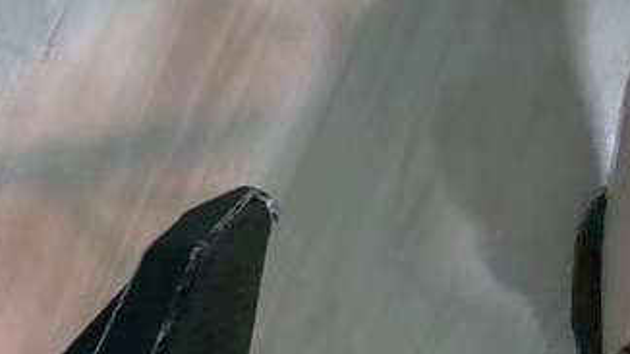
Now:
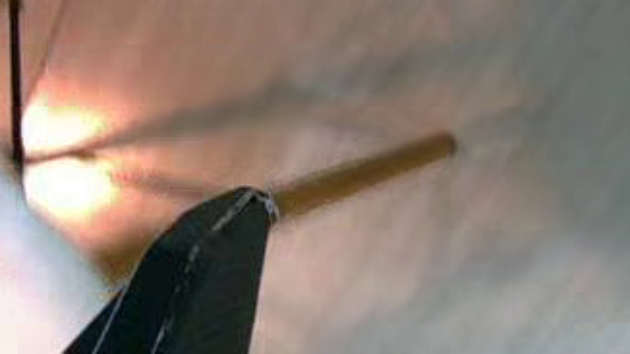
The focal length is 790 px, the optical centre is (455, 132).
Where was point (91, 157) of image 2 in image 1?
out of view
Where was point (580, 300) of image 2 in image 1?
out of view
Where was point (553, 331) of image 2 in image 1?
out of view
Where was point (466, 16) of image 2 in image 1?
hidden
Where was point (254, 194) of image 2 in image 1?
on the gripper
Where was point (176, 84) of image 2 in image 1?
out of view
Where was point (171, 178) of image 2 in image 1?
out of view
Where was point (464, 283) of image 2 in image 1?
out of view
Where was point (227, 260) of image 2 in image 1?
on the gripper
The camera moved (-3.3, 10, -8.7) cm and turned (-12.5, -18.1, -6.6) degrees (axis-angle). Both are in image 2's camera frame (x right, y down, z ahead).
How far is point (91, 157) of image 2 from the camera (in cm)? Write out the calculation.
Match in image 1: out of view, so can't triangulate
Estimated depth ≈ 82.9 cm
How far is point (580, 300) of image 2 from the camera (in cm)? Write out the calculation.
Match in image 1: out of view, so can't triangulate
Estimated depth ≈ 70.8 cm
